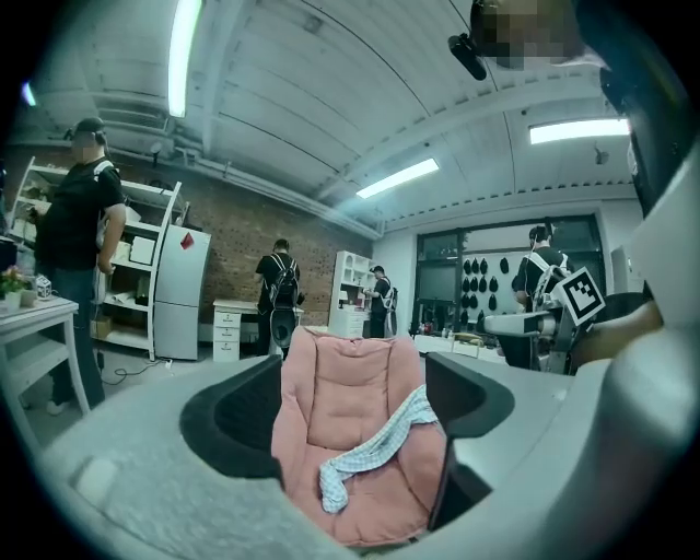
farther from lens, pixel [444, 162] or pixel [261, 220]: pixel [261, 220]
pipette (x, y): no pipette visible
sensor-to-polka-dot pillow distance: no polka-dot pillow in this image
